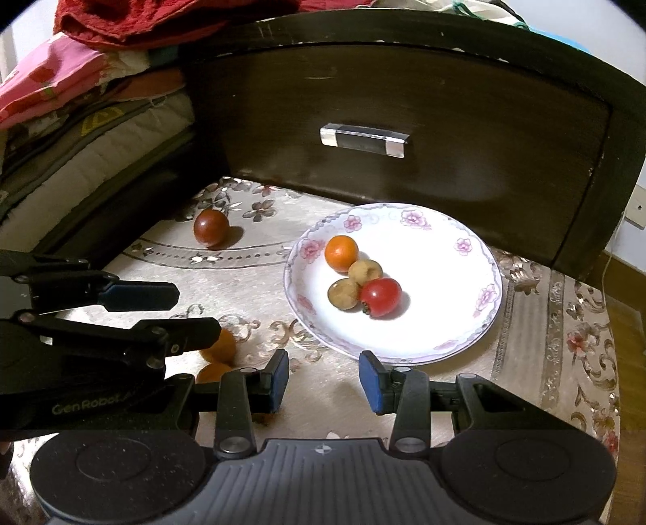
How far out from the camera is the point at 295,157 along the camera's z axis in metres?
0.339

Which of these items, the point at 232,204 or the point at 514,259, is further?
the point at 232,204

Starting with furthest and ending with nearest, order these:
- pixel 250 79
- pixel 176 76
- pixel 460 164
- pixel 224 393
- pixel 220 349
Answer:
pixel 176 76 → pixel 250 79 → pixel 460 164 → pixel 220 349 → pixel 224 393

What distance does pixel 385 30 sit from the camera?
0.181 m

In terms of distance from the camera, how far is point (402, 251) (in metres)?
0.280

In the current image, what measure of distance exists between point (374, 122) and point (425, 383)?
0.257m

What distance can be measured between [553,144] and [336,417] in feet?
0.914

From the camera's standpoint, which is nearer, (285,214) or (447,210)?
(447,210)

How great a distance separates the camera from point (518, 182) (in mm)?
221

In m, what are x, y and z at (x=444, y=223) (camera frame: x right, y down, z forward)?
(0.116, -0.060, 0.272)

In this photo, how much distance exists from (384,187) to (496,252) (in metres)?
0.138

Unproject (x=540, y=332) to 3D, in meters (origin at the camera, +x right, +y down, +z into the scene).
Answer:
(0.188, 0.042, 0.210)

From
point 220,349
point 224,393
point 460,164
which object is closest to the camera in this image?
point 224,393

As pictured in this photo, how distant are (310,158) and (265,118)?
0.077m

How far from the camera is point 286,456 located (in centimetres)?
5.3

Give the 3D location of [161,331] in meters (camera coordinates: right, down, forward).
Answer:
(-0.077, 0.022, 0.123)

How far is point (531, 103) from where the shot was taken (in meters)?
0.165

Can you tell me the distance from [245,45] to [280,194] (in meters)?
0.198

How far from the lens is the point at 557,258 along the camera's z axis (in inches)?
9.43

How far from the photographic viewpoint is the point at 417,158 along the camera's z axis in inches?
10.39

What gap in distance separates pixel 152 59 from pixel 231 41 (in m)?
0.122

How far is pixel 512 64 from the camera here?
15.0cm

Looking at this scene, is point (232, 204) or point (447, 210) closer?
point (447, 210)
